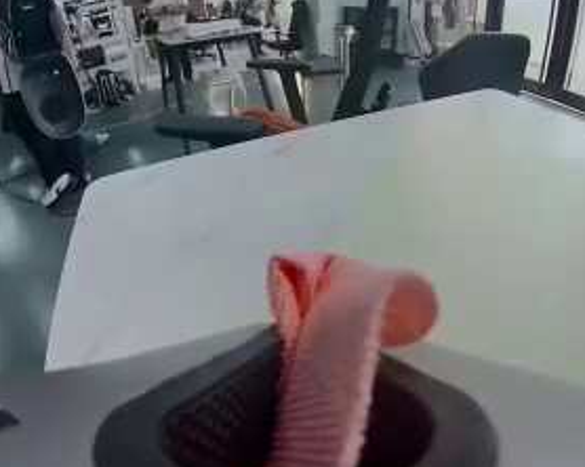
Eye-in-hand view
- viewer distance to the point at (346, 70) (inches): 76.9
- distance the table at pixel (573, 232) to the point at (346, 70) (inches): 80.9
- the table at pixel (573, 232) z distance from camera (inches): 9.0
- the point at (430, 165) ↔ the point at (55, 196) distance (inches): 89.7
- shallower of the point at (432, 9) and the point at (426, 127): point at (426, 127)
